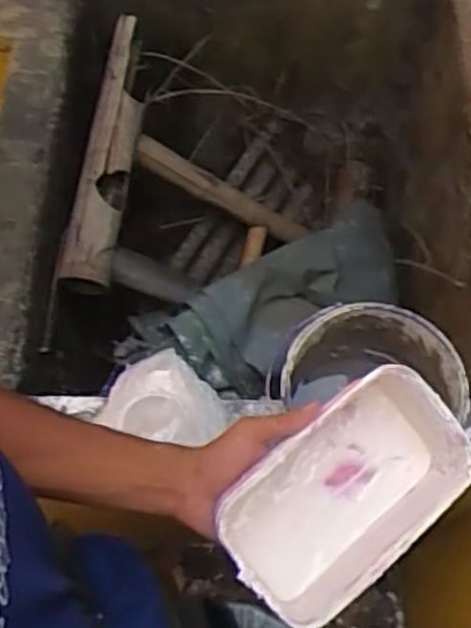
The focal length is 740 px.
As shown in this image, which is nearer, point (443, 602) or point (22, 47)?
point (22, 47)

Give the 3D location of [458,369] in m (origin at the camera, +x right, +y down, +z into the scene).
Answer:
(0.231, 0.057, 0.759)

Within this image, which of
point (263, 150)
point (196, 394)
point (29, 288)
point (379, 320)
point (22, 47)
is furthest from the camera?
point (263, 150)

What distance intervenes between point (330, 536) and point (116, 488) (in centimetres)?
17.5

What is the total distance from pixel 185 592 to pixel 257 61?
3.493 ft

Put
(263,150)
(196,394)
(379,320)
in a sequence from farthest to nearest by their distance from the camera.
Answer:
(263,150), (196,394), (379,320)

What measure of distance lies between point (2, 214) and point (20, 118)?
16.1 cm

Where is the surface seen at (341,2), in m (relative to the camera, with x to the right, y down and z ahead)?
(0.193, -0.568, 1.328)

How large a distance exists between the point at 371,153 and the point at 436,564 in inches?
37.21

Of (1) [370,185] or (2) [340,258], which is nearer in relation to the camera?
(2) [340,258]

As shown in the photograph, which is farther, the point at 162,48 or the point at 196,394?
the point at 162,48

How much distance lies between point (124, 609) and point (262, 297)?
0.718 meters

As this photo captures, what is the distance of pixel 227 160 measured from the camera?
1.556 m

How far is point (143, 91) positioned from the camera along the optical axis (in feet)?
4.084

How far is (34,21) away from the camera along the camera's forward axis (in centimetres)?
119.0

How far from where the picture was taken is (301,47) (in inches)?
56.82

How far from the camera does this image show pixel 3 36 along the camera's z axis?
118.5 centimetres

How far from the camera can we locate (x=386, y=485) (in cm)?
60.8

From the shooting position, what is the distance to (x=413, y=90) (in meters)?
1.604

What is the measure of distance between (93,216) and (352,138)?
30.97 inches

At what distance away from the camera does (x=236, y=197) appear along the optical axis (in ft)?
4.834

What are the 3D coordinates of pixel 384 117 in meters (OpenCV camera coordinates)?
(0.343, -0.453, 1.679)

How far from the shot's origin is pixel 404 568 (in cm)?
157.0
